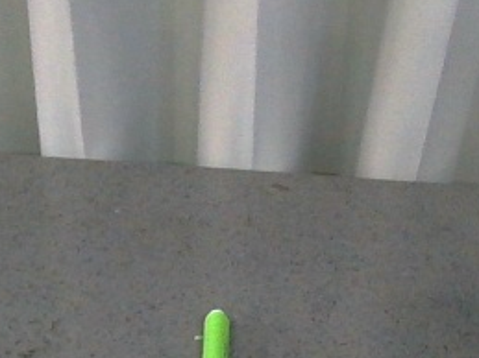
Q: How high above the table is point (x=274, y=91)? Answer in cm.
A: 7.9 centimetres
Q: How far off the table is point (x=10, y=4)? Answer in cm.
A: 13.3 centimetres
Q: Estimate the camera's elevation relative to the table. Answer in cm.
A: 32.2 centimetres
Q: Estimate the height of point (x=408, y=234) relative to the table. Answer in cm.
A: 0.0 centimetres
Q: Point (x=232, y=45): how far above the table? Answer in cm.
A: 11.9 centimetres
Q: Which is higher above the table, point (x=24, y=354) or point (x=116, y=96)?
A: point (x=116, y=96)
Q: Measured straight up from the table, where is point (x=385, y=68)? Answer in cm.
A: 10.3 centimetres
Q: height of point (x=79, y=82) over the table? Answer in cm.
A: 8.2 centimetres
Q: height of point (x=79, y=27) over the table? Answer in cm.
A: 13.1 centimetres
